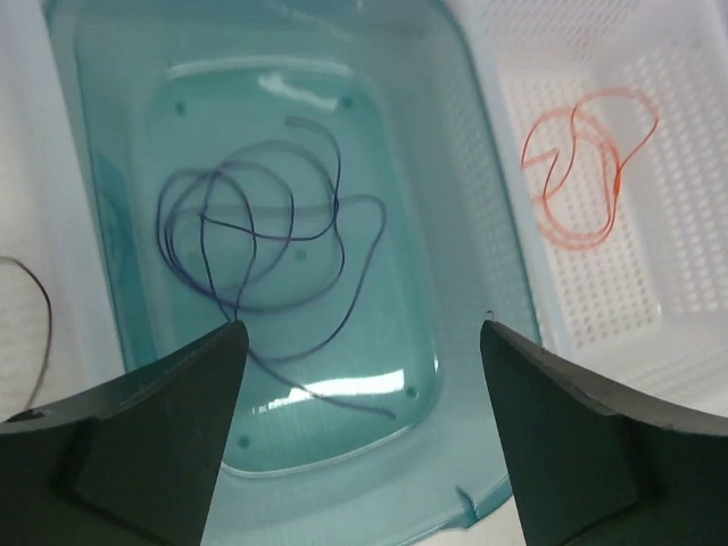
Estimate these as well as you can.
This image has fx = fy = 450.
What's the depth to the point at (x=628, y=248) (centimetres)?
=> Its depth is about 43.4 cm.
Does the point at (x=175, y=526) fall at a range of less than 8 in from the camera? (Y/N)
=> Y
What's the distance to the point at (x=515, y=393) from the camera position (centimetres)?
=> The depth is 11.8 cm.
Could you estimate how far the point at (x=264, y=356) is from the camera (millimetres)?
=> I'd estimate 309 mm.
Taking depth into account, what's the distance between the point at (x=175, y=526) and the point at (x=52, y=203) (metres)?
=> I'd say 0.165 m.
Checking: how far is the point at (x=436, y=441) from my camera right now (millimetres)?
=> 343 mm, roughly.
